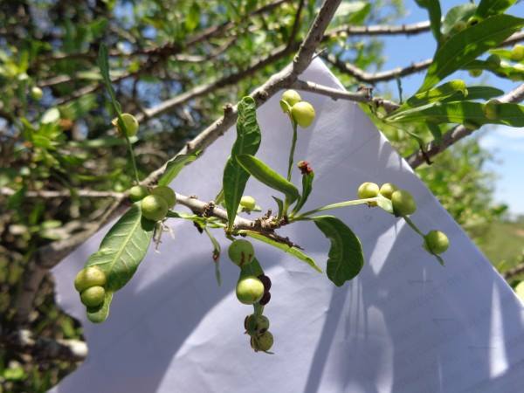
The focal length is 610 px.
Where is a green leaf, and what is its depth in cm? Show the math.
Position in the image: (240, 148)
Edges: (228, 228), (252, 99)
Span in pixels = √((252 − 228)² + (228 − 99)²) = 131 px
Real span ≈ 4.9 cm
Depth = focal length × real span ÷ span in pixels = 610 × 4.9 ÷ 131 = 22.8 cm
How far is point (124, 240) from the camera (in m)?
0.230
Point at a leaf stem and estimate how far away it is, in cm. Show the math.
Position in the image: (292, 148)
Edges: (288, 181), (294, 121)
Span in pixels = √((294 − 288)² + (181 − 121)²) = 60 px
Real span ≈ 2.5 cm
Depth = focal length × real span ÷ span in pixels = 610 × 2.5 ÷ 60 = 25.4 cm
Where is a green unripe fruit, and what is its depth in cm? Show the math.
Position in the image: (89, 279)
Edges: (74, 283), (105, 273)
Span in pixels = √((105 − 74)² + (283 − 273)²) = 33 px
Real span ≈ 1.1 cm
Depth = focal length × real span ÷ span in pixels = 610 × 1.1 ÷ 33 = 20.3 cm
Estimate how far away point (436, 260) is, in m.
0.300
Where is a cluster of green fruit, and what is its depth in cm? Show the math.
Position in the image: (252, 295)
Edges: (240, 239), (265, 351)
Span in pixels = √((265 − 240)² + (351 − 239)²) = 115 px
Real span ≈ 4.4 cm
Depth = focal length × real span ÷ span in pixels = 610 × 4.4 ÷ 115 = 23.3 cm
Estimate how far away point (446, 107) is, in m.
0.275
